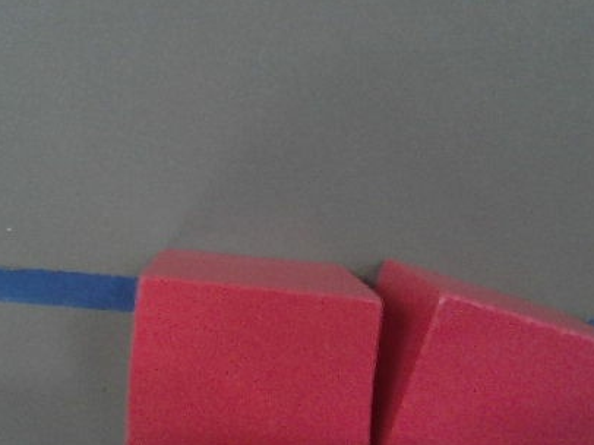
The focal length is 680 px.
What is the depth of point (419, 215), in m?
0.186
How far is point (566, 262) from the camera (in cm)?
18.6
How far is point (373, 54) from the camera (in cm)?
18.2
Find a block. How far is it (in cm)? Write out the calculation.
Location: (255, 349)
Opposite edges: (130, 379), (370, 401)
Size in pixels = √((370 - 130)² + (401 - 379)²) = 241 px
Real size ≈ 5.0 cm
Depth = focal length · real size / size in pixels = 680 · 5.0 / 241 = 14.1 cm
